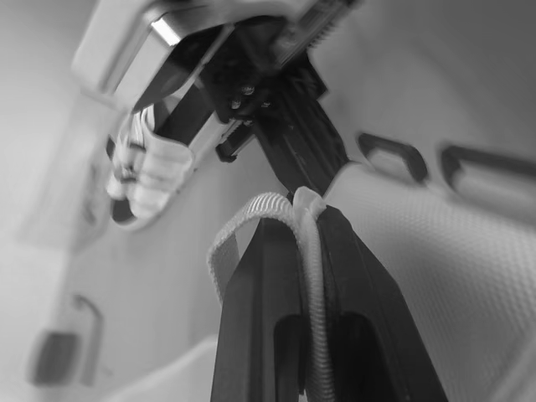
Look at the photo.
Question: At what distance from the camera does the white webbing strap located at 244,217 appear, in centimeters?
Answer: 8.1cm

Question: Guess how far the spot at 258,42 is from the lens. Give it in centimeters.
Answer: 14.0cm

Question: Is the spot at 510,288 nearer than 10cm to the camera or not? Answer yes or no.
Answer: yes

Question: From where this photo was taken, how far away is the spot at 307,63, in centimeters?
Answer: 15.7cm

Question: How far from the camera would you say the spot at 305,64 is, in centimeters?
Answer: 15.6cm

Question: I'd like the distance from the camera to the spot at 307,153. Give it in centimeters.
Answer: 15.7cm

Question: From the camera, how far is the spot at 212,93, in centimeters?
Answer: 15.1cm

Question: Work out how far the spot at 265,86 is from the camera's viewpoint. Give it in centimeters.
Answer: 15.1cm

